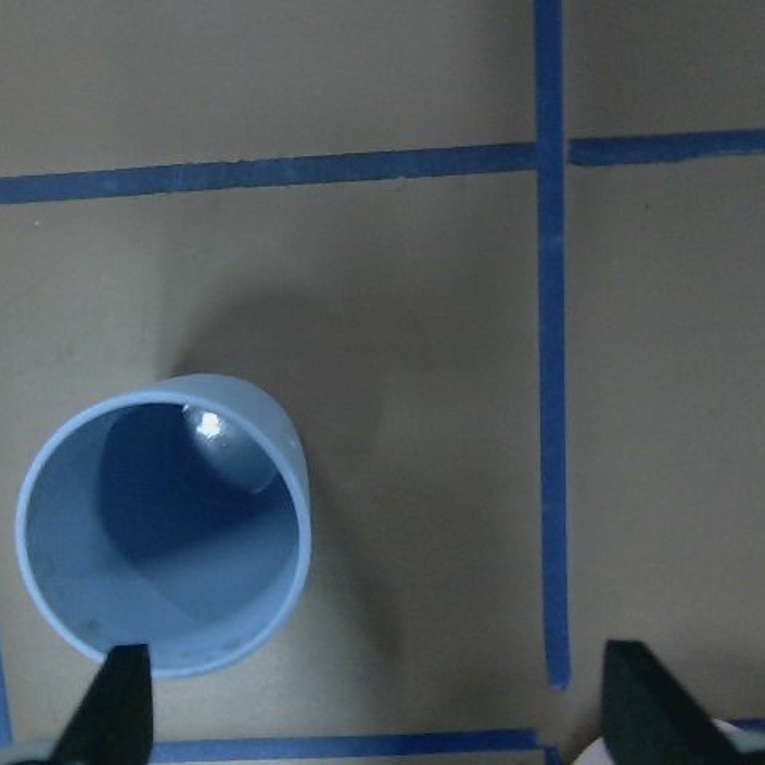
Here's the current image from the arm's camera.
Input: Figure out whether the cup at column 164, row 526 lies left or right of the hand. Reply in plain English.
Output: The lateral correction needed for the cup at column 164, row 526 is to the left.
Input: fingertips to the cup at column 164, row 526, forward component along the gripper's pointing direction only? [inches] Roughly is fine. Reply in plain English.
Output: The forward offset of the cup at column 164, row 526 from the gripper's fingertips along the approach axis is 4 inches.
